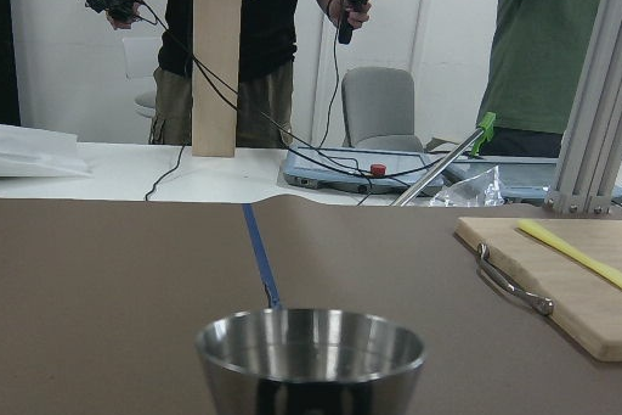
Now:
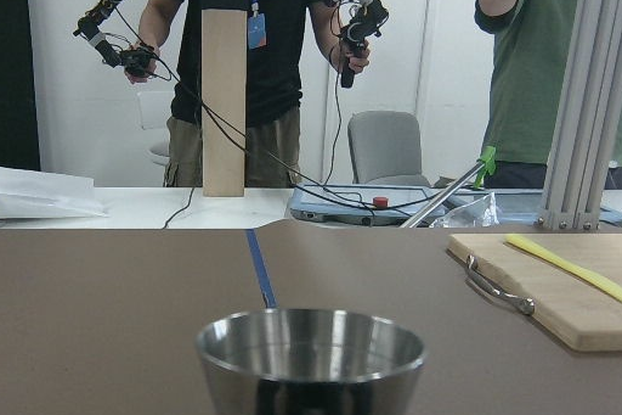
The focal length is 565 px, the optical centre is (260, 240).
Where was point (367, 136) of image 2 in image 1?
[361, 94]
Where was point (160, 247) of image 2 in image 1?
[153, 224]
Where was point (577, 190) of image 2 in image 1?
[591, 171]
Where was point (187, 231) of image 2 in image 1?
[181, 205]
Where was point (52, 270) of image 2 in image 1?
[35, 251]
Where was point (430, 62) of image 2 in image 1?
[428, 17]
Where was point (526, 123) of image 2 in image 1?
[527, 88]
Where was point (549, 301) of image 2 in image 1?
[569, 302]
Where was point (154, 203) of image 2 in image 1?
[141, 163]
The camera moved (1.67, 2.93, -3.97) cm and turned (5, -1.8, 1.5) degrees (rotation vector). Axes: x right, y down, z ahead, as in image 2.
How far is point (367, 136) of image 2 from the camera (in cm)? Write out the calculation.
Match in image 1: (361, 94)
Lens distortion: small
Corrected for the turn = (361, 94) rotated by (-5, 1.8, -1.5) degrees = (374, 142)
Disparity in x = 374 - 367 = 7 px, too small to triangulate
Depth: about 198.3 cm
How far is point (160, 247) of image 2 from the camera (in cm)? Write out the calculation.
Match in image 1: (153, 224)
Lens distortion: small
Corrected for the turn = (153, 224) rotated by (-5, 1.8, -1.5) degrees = (171, 276)
Disparity in y = 276 - 247 = 29 px
Pixels from centre = 276 - 240 = 36 px
Depth = (focal length * move down - pixels from centre * move ahead) / disparity = (565 * 2.93 - 36 * (-3.97)) / 29 = (1655.45 - (-142.92)) / 29 = 1798.37 / 29 = 62.0 cm
